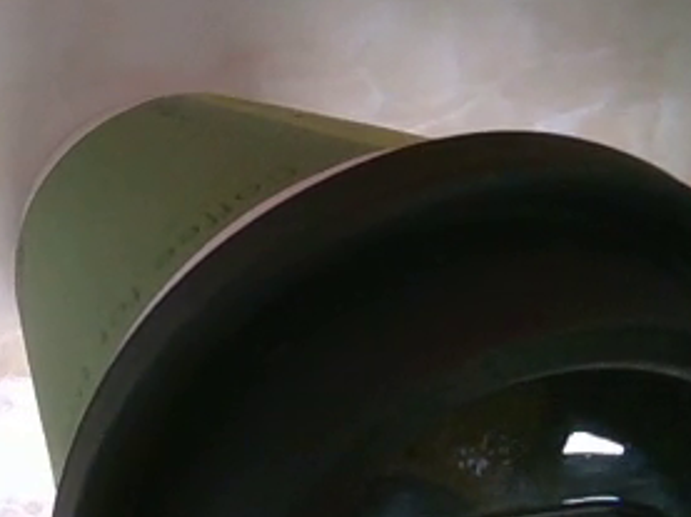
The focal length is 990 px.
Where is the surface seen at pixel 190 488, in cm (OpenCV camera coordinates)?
(-1.4, 2.0, 8.5)

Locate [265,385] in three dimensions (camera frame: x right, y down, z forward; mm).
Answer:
(-7, 11, 84)

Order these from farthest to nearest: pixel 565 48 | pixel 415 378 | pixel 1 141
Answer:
pixel 565 48 > pixel 1 141 > pixel 415 378

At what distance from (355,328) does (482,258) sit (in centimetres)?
1.3

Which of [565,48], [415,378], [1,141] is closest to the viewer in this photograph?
[415,378]

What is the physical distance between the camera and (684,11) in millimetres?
245

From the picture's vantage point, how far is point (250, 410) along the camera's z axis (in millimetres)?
84

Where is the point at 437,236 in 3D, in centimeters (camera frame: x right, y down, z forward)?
(0.8, -0.2, 8.9)

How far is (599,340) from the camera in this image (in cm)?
8.3

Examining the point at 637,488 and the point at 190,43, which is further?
the point at 190,43

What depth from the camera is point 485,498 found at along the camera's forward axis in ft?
0.300

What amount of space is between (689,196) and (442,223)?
0.025m

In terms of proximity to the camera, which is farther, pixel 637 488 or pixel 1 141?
pixel 1 141

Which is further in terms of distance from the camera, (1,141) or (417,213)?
(1,141)

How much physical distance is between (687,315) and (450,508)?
0.027 metres

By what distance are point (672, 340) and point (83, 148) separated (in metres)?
0.124

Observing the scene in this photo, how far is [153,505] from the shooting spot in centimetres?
8.9

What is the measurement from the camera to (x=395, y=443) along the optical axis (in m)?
0.079

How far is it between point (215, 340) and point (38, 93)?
0.112m

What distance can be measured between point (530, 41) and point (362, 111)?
0.141 feet

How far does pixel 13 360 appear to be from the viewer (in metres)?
0.193

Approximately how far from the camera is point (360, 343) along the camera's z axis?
3.27 inches

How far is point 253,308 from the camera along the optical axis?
84 mm
